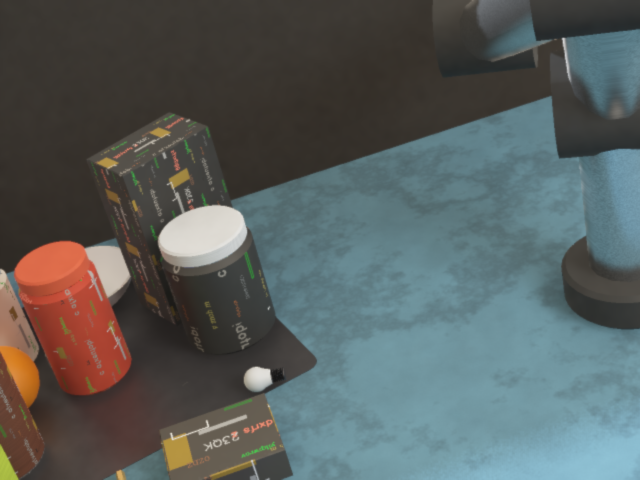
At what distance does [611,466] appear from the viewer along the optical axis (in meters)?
0.798

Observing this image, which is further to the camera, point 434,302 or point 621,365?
point 434,302

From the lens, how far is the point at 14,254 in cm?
142.8

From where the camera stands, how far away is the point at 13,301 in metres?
1.021

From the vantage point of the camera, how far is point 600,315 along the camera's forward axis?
0.915 metres

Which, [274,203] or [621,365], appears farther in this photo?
[274,203]

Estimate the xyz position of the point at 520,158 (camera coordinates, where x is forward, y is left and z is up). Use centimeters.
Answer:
(117.6, -21.4, 8.7)

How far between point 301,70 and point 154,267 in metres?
0.474

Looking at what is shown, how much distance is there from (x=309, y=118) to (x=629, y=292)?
637mm

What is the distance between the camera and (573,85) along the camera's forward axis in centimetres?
80.9

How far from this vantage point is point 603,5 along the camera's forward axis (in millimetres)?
675

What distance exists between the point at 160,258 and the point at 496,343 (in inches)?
11.96

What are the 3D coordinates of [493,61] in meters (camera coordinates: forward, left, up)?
(1.070, -0.168, 0.173)

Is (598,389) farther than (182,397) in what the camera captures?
No

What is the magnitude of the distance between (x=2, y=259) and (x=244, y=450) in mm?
690

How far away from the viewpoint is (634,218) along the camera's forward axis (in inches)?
34.53

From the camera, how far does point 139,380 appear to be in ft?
3.275

